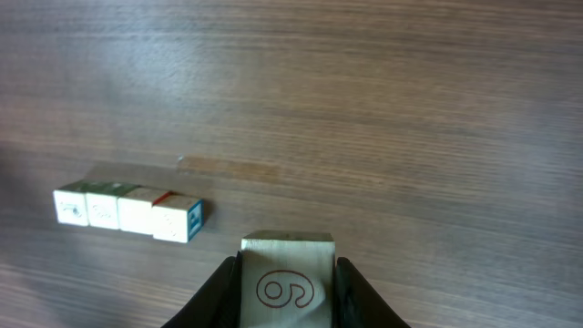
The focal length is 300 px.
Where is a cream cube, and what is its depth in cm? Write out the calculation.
Location: (102, 196)
Endpoints: (106, 228), (112, 184)
Size in pixels = √((112 − 106)² + (228 − 184)²) = 44 px
Physical size ≈ 3.8 cm
Distance = focal length × physical size ÷ size in pixels = 300 × 3.8 ÷ 44 = 25.9 cm
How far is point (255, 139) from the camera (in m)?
0.24
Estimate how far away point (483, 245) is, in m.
0.24
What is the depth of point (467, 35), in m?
0.20
